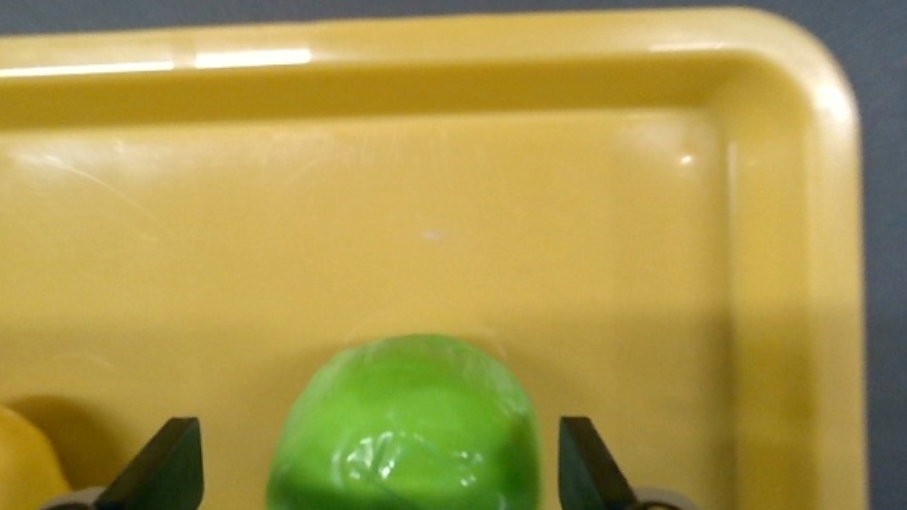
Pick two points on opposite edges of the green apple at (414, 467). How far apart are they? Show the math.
Physical size ~ 6.7 cm
Opposite edges: (272, 467), (538, 467)
Apparent size = 538 - 272 = 266 px
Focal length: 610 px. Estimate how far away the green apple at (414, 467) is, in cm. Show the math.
Depth = focal length * physical size / apparent size = 610 * 6.7 / 266 = 15.4 cm
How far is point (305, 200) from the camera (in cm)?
20.3
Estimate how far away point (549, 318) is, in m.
0.202
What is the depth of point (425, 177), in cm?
20.3
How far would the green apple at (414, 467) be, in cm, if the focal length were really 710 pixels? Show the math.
Depth = focal length * physical size / apparent size = 710 * 6.7 / 266 = 17.9 cm
